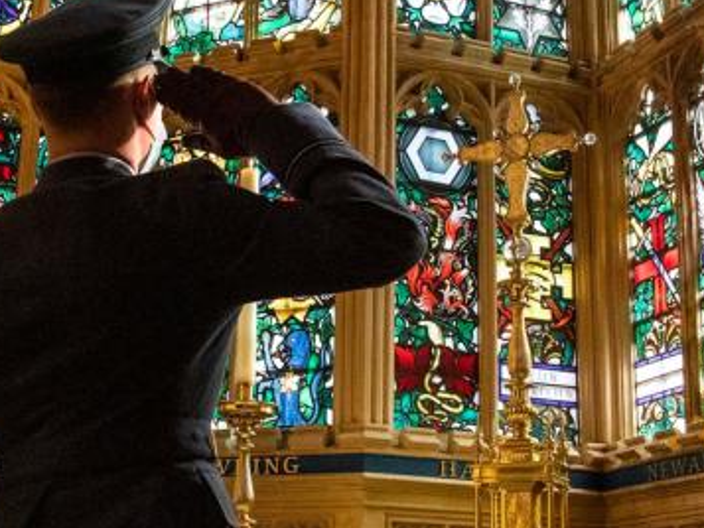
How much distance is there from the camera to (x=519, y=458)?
4.00 m

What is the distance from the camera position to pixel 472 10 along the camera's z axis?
925cm

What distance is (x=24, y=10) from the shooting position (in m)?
9.23

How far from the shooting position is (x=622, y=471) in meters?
7.90

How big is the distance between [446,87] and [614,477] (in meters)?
2.93

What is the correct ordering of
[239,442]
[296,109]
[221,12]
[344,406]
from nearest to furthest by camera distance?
[296,109]
[239,442]
[344,406]
[221,12]

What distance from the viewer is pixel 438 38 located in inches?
351

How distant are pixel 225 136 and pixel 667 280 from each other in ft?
23.9

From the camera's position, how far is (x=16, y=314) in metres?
1.29

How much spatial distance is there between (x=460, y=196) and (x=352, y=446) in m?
2.11

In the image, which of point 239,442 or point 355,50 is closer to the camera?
point 239,442

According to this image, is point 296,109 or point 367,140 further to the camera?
point 367,140

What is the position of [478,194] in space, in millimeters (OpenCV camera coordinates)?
(865, -473, 8738)

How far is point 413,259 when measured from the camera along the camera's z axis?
1262 millimetres

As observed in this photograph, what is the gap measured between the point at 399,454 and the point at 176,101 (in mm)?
6392

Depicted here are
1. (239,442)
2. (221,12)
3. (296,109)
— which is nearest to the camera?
(296,109)

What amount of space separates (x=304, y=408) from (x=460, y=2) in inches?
127

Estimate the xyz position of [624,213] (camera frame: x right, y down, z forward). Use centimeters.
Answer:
(188, -34, 882)

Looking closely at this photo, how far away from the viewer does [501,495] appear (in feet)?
13.1

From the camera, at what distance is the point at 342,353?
790cm

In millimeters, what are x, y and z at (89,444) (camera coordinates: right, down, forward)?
(-255, 176, 1225)

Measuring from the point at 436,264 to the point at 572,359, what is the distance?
3.71 ft

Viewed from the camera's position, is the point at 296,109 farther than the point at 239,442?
No
